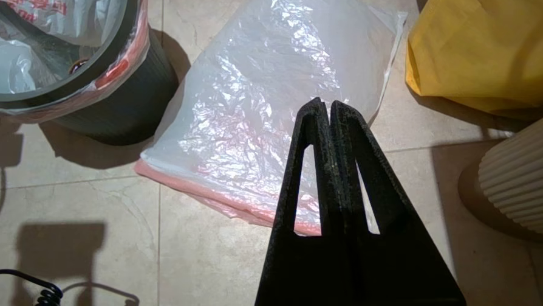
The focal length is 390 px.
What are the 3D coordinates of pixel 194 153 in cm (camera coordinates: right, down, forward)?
(-12.7, 0.1, 65.9)

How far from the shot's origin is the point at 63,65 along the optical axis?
583 mm

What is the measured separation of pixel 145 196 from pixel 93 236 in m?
0.106

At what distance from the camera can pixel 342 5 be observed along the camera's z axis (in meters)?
0.619

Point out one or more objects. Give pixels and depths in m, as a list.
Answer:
- bin (122, 107): 0.581 m

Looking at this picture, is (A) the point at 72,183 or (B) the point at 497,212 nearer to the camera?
(B) the point at 497,212

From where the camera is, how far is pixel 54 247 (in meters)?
0.677

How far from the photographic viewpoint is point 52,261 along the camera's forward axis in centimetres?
67.2

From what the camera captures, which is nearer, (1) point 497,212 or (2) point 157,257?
(1) point 497,212

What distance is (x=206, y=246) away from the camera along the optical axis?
656 mm

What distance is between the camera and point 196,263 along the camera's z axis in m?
0.651

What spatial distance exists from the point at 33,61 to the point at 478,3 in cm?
58.8

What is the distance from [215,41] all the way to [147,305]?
0.445 meters

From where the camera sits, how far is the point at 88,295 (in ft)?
2.148

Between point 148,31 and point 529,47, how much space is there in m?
0.502

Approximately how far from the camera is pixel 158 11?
2.487 feet

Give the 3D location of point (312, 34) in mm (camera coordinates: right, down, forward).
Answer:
(68, -192, 614)
